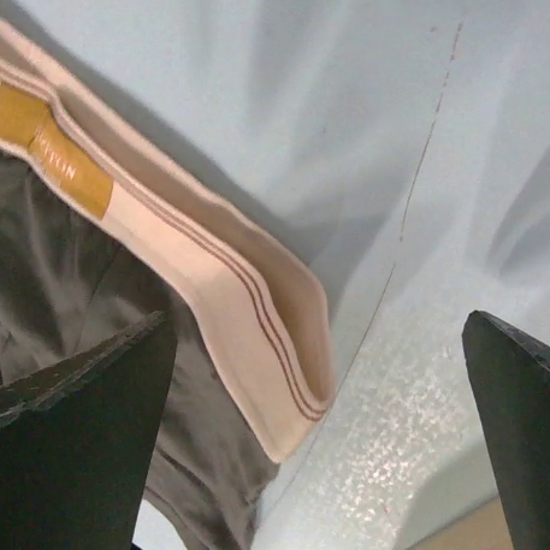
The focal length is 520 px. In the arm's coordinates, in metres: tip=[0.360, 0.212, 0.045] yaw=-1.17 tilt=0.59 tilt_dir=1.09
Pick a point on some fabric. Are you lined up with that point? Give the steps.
Fabric: pixel (3, 285)
Spot straight below the gripper: (354, 278)
Error right in the image ≈ -0.171 m
Error up in the image ≈ -0.034 m
Image right, in the arm's axes = (cos(yaw), sin(yaw)) = (cos(-1.17), sin(-1.17)) = (0.390, -0.921)
Image up, in the arm's axes = (-sin(yaw), cos(yaw)) = (0.921, 0.390)
Move = error right × image right + error up × image up = -0.171 × (0.390, -0.921) + (-0.034) × (0.921, 0.390) = (-0.098, 0.144) m
Target = tip + move = (0.360, 0.212) + (-0.098, 0.144) = (0.262, 0.356) m
Length of the move = √((-0.098)² + 0.144²) = 0.174 m
Lined up (within 0.02 m)? 0.174 ≥ 0.02, so no
